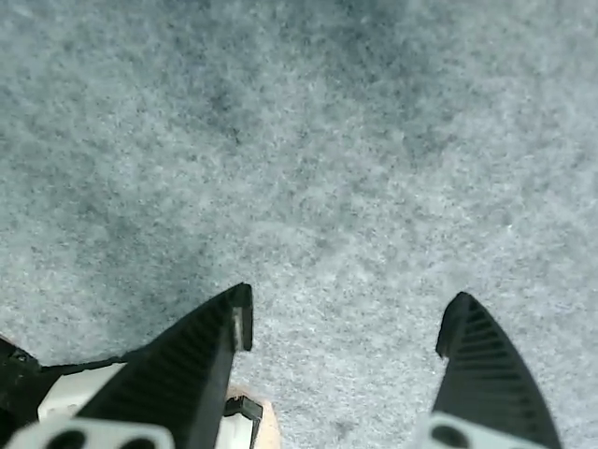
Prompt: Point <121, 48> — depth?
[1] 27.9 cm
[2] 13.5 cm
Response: [2]

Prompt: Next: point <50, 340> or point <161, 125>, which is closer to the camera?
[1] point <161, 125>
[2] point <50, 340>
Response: [1]

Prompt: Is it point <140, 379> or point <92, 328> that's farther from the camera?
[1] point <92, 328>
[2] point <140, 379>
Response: [1]

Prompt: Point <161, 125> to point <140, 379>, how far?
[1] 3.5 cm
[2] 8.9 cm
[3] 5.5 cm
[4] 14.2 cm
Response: [2]

